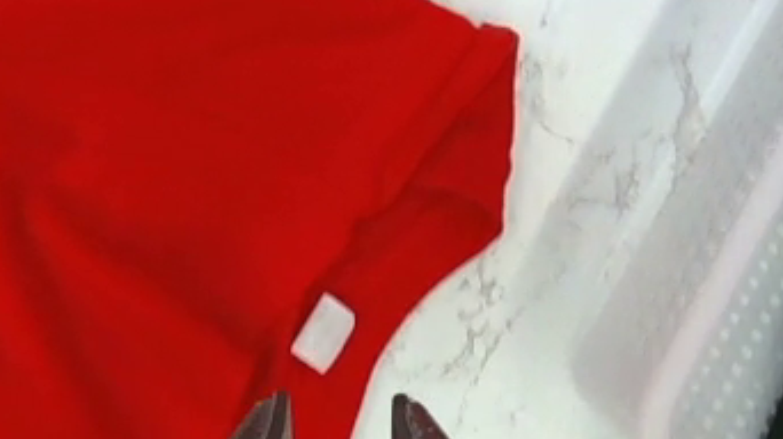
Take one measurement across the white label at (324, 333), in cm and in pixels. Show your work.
Actual size ≈ 2.6 cm
Edges: (307, 362), (343, 304)
Apparent size = sqrt((343 - 307)^2 + (362 - 304)^2) = 68 px
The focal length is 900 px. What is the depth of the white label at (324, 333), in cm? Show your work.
Depth = focal length * actual size / apparent size = 900 * 2.6 / 68 = 34.4 cm
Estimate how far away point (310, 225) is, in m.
0.338
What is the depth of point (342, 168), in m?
0.340
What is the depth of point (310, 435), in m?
0.343
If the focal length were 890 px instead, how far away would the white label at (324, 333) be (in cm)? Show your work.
Depth = focal length * actual size / apparent size = 890 * 2.6 / 68 = 34.0 cm
